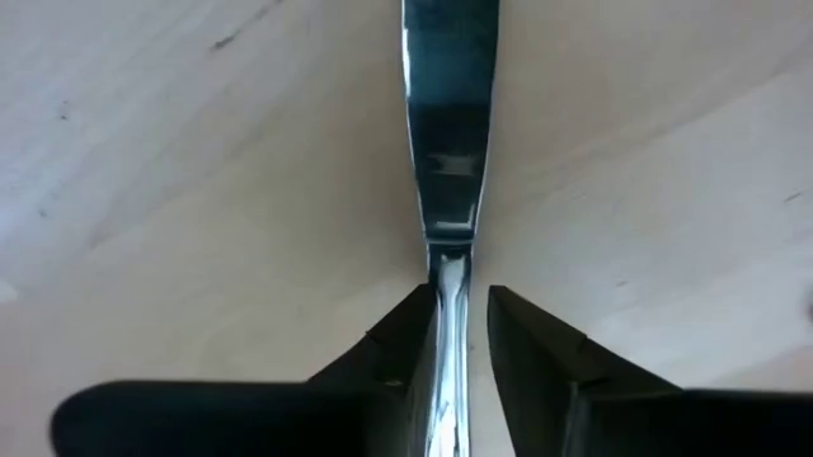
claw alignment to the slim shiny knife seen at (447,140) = 0.1 inches left, then 1.7 inches up.
